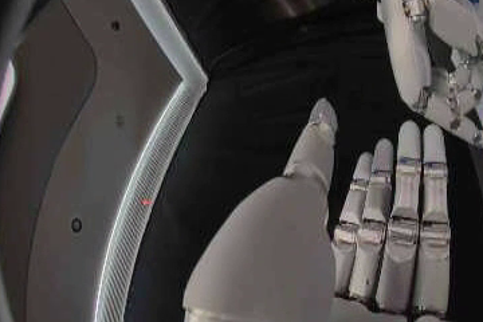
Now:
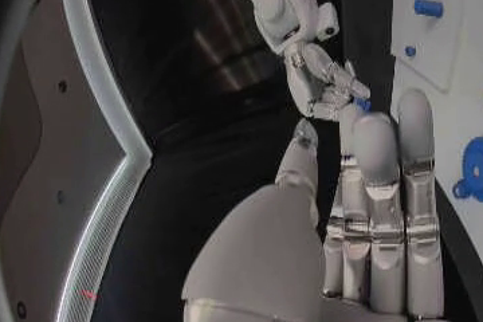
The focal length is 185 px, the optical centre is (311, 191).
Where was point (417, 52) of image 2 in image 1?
[480, 2]
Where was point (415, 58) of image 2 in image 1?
[478, 6]
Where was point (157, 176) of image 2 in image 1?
[212, 100]
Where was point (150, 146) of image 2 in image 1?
[206, 72]
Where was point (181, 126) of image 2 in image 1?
[236, 52]
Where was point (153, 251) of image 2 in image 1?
[207, 167]
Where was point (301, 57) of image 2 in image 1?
moved
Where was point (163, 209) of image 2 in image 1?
[217, 130]
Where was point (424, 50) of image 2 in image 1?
out of view
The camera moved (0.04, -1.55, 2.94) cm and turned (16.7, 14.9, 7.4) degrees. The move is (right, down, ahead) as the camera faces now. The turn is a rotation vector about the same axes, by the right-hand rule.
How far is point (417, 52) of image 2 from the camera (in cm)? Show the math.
Match in image 1: (480, 2)
Lens distortion: too large to triangulate
Estimated depth ≈ 22.1 cm
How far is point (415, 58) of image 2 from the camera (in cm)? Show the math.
Match in image 1: (478, 6)
Lens distortion: too large to triangulate
Estimated depth ≈ 23.2 cm
